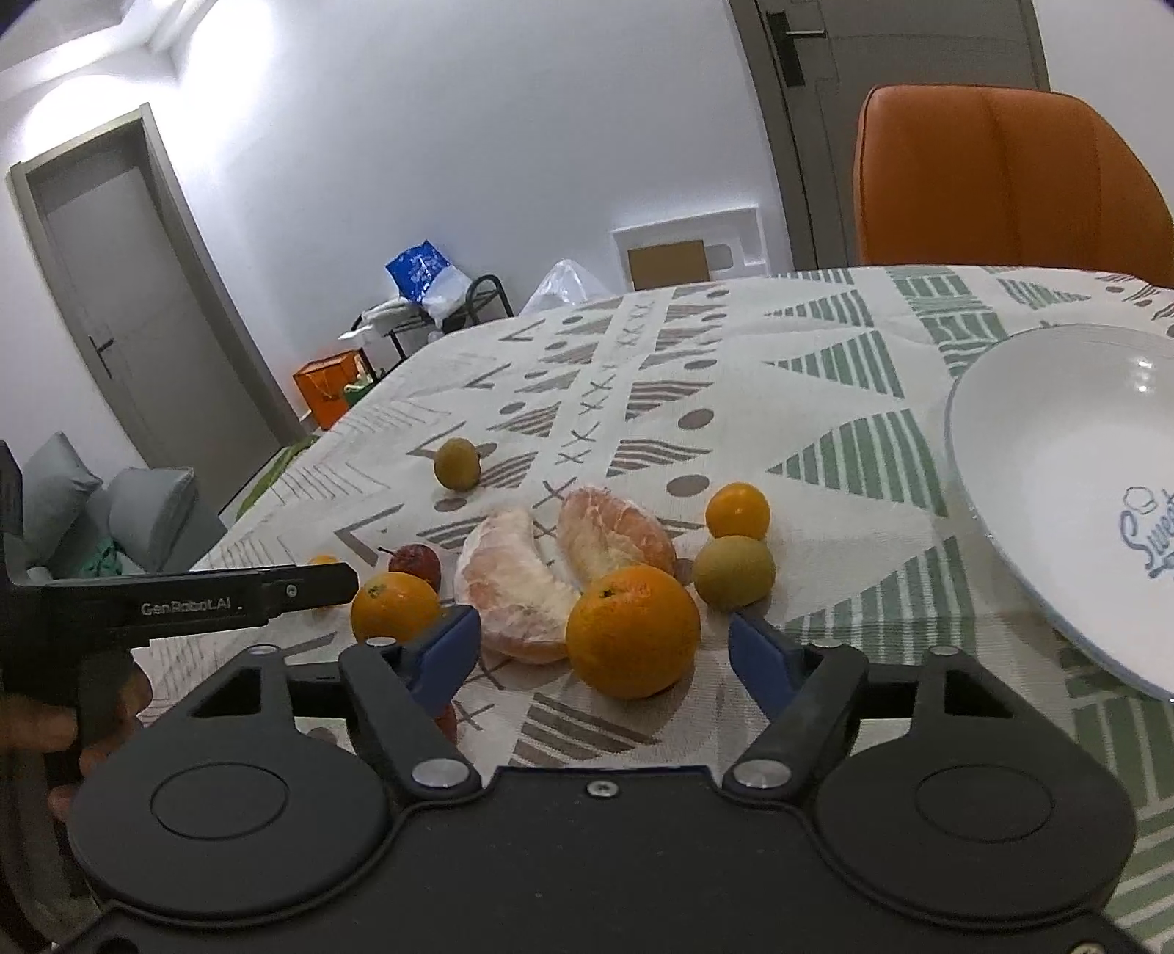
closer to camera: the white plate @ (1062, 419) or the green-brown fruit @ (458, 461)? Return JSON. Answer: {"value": "white plate"}
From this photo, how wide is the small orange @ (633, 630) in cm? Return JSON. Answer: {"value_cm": 4.2}
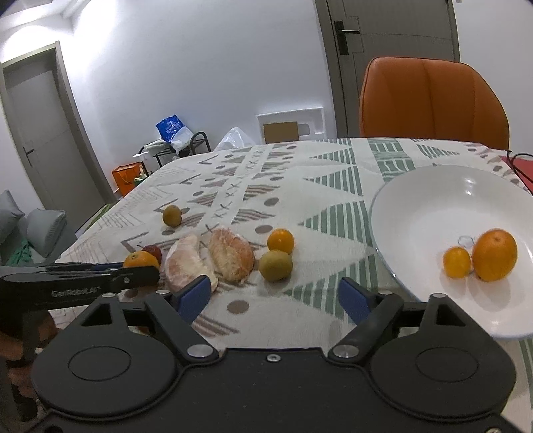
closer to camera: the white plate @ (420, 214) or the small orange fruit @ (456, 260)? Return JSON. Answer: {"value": "small orange fruit"}
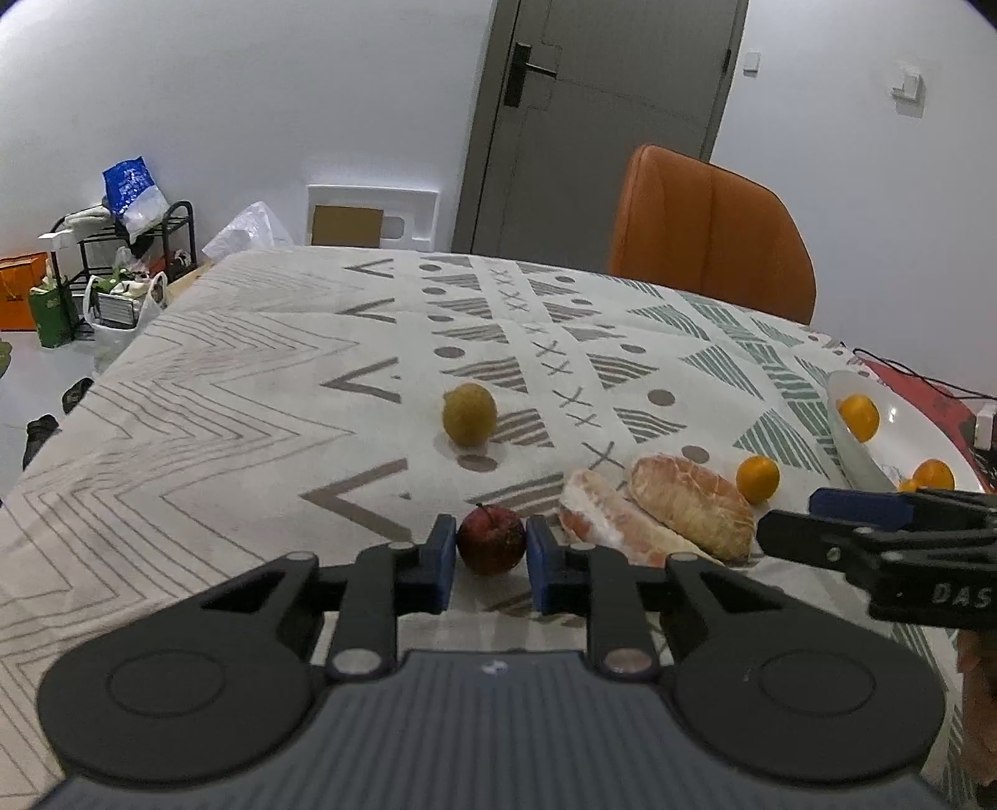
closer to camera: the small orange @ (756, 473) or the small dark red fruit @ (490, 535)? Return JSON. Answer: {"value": "small dark red fruit"}
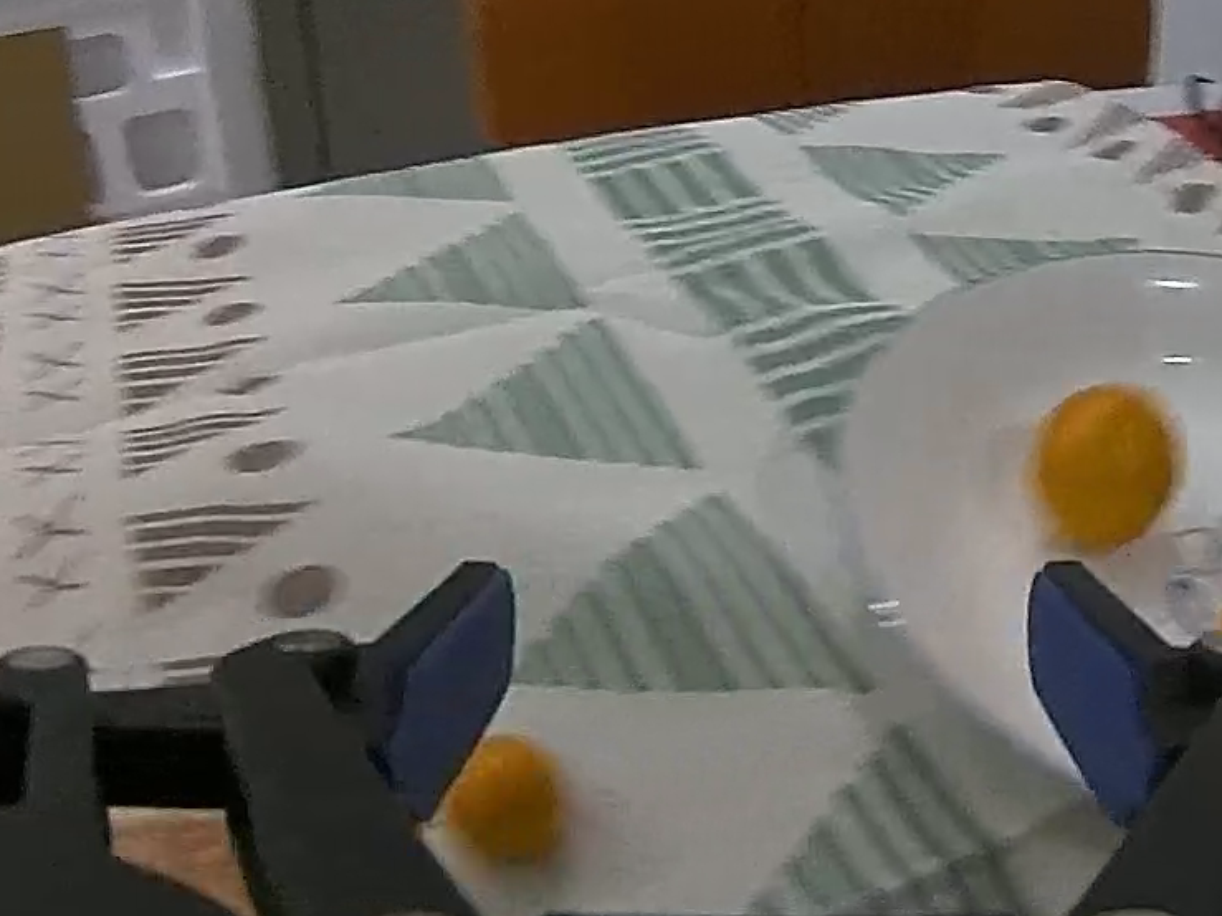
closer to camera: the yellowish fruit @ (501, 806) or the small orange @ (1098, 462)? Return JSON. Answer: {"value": "yellowish fruit"}
